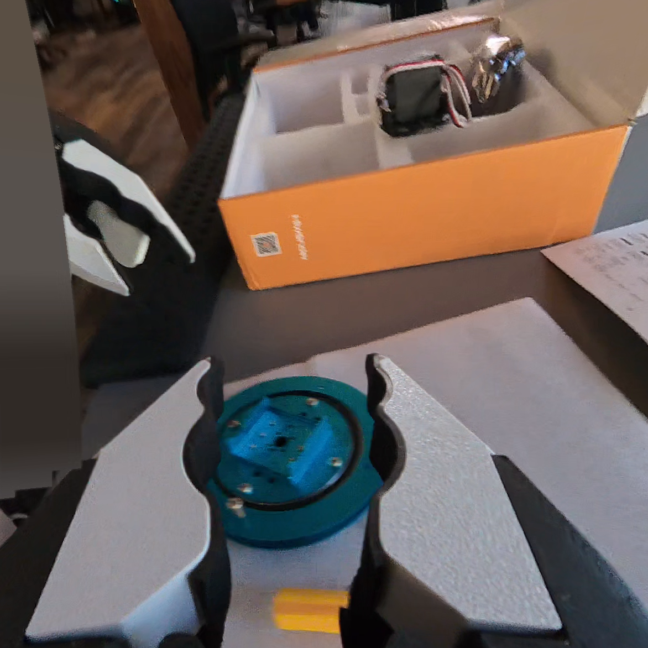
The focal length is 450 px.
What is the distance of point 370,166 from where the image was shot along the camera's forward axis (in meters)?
0.488

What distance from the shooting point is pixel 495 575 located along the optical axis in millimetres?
65

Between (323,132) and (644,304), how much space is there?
31.7 cm

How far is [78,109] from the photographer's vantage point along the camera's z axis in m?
3.936

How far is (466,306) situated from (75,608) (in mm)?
330

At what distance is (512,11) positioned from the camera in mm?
575

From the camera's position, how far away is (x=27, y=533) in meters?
0.068

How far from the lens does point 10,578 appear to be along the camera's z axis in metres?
0.060

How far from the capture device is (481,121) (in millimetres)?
410

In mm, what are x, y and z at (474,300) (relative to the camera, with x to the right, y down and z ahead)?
(112, -13, 354)

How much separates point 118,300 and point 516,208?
0.337 metres

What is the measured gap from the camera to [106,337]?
36.3 cm

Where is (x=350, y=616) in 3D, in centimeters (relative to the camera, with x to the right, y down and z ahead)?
(1.2, 13.5, 18.5)

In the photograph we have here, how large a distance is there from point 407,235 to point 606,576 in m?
0.331

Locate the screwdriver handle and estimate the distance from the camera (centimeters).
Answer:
[311,610], 18.0 centimeters
